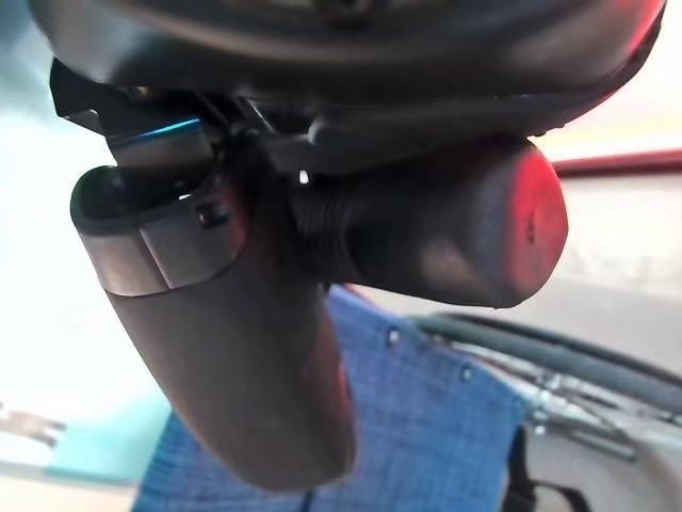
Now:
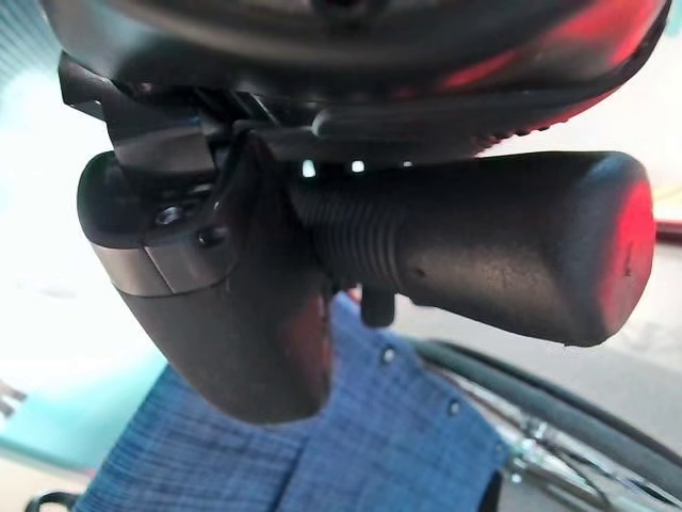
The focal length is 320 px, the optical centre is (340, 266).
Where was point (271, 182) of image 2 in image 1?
on the gripper
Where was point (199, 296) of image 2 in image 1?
on the gripper
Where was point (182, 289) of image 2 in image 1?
on the gripper
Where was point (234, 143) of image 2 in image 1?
on the gripper
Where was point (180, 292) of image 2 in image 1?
on the gripper
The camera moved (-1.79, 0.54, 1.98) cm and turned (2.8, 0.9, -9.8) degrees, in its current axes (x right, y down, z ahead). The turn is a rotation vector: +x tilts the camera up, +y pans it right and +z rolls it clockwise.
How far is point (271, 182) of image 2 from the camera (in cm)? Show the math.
Match in image 1: it moves with the camera, so can't triangulate
Depth ~ 7.2 cm
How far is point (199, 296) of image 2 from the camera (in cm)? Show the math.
Match in image 1: it moves with the camera, so can't triangulate
Depth ~ 6.5 cm
